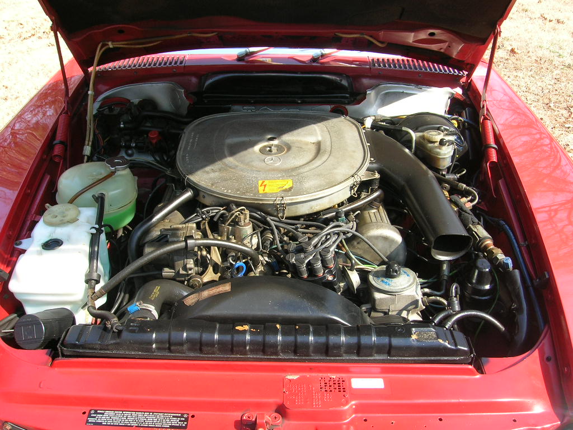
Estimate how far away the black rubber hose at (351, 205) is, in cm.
130.2
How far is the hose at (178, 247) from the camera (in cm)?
110.8
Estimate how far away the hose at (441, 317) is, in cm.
101.1
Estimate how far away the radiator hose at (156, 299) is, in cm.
105.0
